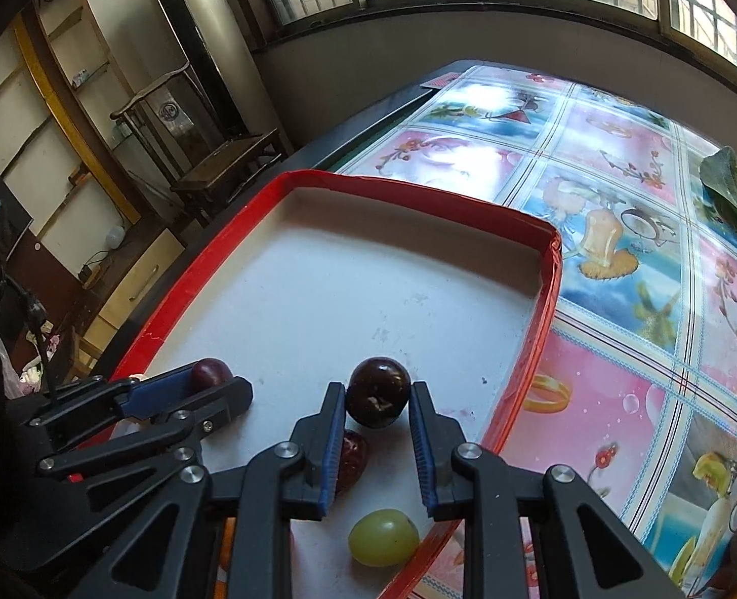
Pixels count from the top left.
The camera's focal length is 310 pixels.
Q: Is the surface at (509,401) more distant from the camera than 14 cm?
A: No.
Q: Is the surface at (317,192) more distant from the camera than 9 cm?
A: Yes.
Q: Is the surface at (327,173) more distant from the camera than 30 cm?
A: No.
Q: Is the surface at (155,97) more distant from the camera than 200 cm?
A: No.
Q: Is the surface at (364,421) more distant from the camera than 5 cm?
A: Yes.
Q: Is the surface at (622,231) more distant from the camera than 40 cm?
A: No.
